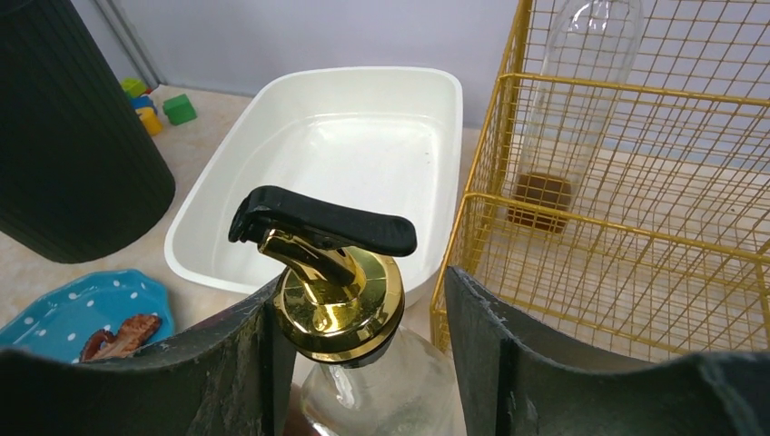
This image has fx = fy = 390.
The gold pourer cap at (338, 300) is where the blue plate at (108, 295) needs to go. Does it have to move closer to the camera or farther from the camera? closer
Taking the blue plate at (108, 295) as the fixed target, in which direction, right or left, must the gold pourer cap at (338, 300) travel within the frame? left
